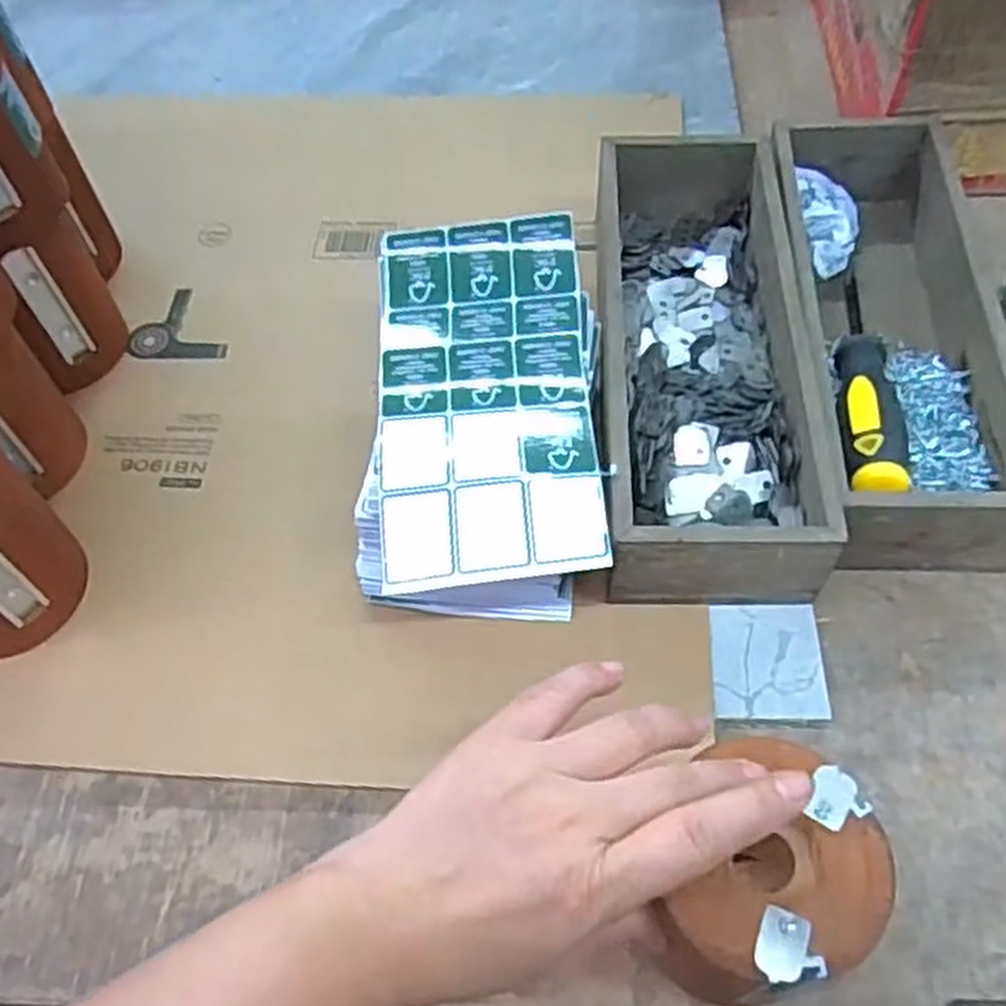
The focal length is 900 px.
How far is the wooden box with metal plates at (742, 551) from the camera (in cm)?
49.3
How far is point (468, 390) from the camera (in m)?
0.425
